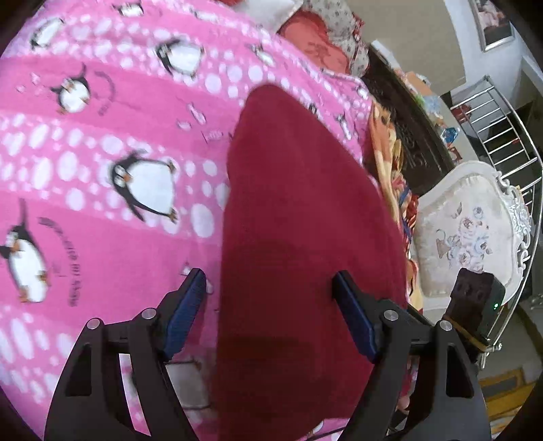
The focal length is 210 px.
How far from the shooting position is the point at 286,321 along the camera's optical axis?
10.2 cm

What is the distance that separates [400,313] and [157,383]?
95 millimetres

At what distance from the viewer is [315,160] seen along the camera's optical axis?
15.1cm

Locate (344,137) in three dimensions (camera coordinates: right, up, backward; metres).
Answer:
(0.130, 0.144, -0.320)

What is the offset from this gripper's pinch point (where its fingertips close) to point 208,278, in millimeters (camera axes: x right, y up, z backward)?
(-41, -3, -4)

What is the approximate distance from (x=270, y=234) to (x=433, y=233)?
2.218 ft

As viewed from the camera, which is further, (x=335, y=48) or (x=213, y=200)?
(x=335, y=48)

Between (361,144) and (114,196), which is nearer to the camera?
(114,196)

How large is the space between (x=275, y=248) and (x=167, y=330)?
2.72 inches

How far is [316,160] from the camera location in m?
0.152

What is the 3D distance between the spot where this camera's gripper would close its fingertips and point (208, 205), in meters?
0.069

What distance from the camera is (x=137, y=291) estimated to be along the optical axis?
10.2 cm

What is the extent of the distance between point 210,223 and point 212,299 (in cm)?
5.4

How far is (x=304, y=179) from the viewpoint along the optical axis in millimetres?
135

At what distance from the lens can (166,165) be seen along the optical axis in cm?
13.9

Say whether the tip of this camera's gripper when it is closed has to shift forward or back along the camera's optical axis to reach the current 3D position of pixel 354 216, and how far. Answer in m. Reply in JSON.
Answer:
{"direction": "forward", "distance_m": 0.023}

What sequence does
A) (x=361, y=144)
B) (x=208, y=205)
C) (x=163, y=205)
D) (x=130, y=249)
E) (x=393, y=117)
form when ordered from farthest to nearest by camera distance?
1. (x=393, y=117)
2. (x=361, y=144)
3. (x=208, y=205)
4. (x=163, y=205)
5. (x=130, y=249)

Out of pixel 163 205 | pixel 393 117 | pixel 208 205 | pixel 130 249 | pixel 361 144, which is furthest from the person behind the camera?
pixel 393 117

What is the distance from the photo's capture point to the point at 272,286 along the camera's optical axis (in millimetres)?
107

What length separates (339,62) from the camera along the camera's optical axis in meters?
0.657

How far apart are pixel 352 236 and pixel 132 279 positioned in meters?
0.150

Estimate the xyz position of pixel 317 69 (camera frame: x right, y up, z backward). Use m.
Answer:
(0.102, 0.322, -0.345)

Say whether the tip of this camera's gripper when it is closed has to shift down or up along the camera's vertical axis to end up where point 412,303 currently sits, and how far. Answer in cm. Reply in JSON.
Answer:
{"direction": "down", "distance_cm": 17.0}

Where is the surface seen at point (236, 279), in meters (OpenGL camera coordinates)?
(-0.018, -0.032, -0.112)

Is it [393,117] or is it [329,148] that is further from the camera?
[393,117]

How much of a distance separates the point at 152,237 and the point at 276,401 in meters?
0.126

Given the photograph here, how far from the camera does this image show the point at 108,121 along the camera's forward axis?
0.373 ft
